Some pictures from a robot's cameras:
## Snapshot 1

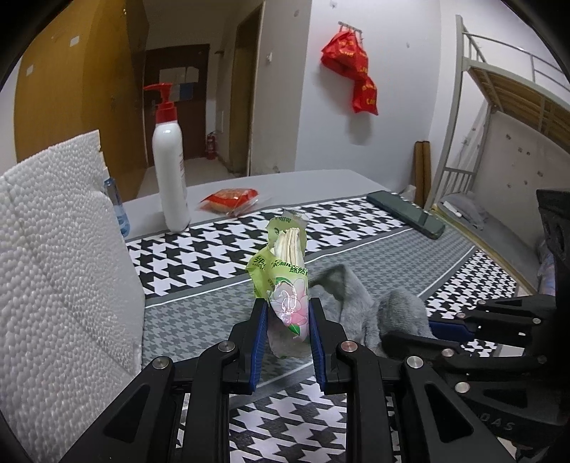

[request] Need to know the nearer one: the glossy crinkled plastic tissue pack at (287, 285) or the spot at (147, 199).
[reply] the glossy crinkled plastic tissue pack at (287, 285)
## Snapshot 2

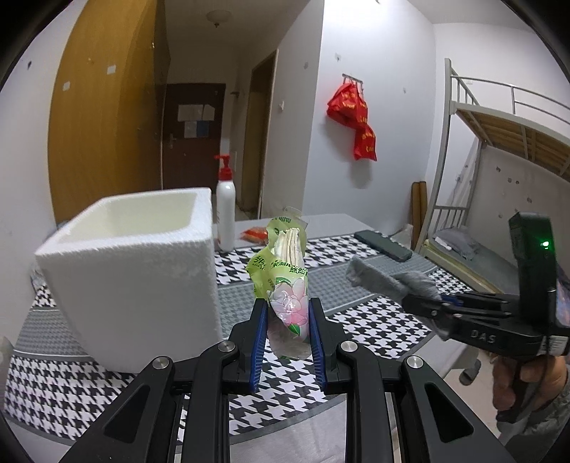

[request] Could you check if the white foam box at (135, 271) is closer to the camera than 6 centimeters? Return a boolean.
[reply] false
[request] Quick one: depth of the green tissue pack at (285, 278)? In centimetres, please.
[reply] 11.8 centimeters
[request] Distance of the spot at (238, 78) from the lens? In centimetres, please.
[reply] 280.8 centimeters
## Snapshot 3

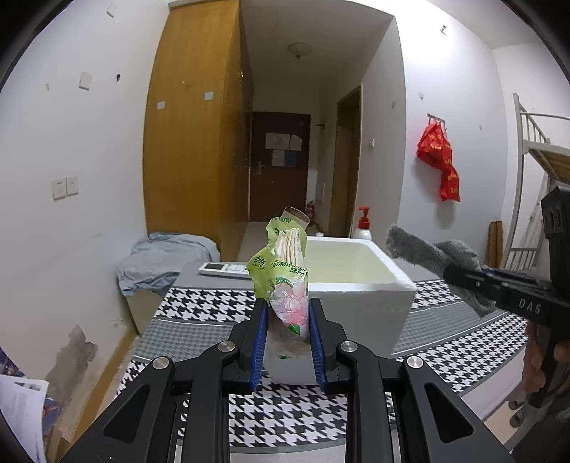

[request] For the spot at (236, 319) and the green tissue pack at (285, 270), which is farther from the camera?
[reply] the spot at (236, 319)
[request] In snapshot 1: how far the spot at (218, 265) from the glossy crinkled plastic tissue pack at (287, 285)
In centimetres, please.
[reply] 14.2 centimeters
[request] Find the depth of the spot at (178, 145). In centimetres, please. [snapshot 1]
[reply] 22.1 centimeters
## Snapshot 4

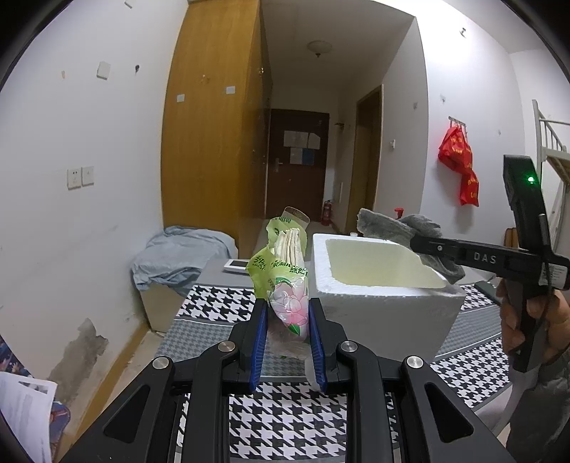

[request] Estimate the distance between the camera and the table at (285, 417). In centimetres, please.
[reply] 20.7 centimeters
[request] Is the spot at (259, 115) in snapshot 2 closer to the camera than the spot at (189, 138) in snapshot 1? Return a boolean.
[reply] true
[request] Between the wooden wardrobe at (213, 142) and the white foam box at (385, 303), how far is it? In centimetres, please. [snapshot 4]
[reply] 144.0 centimeters
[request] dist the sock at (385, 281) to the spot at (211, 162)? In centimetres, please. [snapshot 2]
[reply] 393.9 centimeters
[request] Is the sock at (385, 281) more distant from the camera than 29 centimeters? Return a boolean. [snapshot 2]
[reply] false
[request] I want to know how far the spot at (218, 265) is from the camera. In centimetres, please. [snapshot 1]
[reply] 23.4 centimeters
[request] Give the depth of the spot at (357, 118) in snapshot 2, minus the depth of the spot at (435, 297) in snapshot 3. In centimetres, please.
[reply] 81.4 centimeters
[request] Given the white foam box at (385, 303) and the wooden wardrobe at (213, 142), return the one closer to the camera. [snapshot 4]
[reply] the white foam box
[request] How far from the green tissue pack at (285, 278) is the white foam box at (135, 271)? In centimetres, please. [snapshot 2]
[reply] 11.1 centimeters
